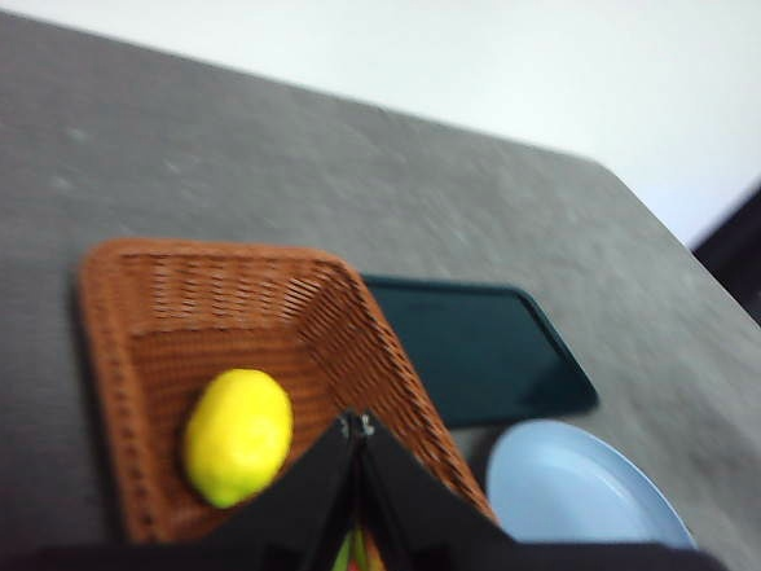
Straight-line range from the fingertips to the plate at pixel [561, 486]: 40 cm.
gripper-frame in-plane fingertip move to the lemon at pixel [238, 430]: Left by 6 cm; down by 9 cm.
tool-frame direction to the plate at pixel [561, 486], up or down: Down.
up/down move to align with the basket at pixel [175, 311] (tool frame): Down by 7 cm.
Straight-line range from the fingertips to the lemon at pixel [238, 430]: 19 cm.
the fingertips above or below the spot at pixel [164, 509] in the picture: Above.
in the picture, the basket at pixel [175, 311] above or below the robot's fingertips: Above.
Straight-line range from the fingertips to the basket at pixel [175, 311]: 29 cm.
